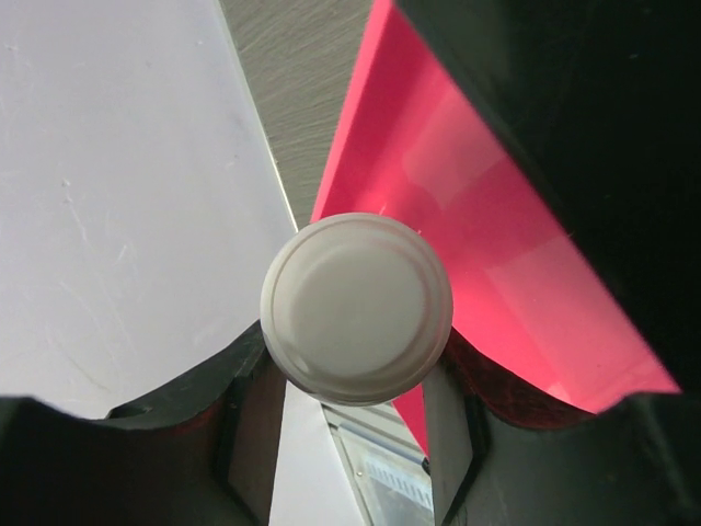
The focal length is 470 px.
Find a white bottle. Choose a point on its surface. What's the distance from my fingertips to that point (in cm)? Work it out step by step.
Where the fingertips would meet: pixel (352, 323), depth ≈ 14.9 cm
White bottle: pixel (356, 305), depth ≈ 10.0 cm
Ahead = object depth - fingertip depth = 10.0 - 14.9 = -4.9 cm
Right of the fingertips ≈ 0.2 cm
Down from the fingertips ≈ -1.0 cm
Straight-line distance = sqrt(ahead^2 + right^2 + down^2) = sqrt((-4.9)^2 + 0.2^2 + (-1.0)^2) = 5.0 cm
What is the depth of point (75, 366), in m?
0.43
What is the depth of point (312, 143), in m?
0.41
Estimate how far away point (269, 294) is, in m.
0.10
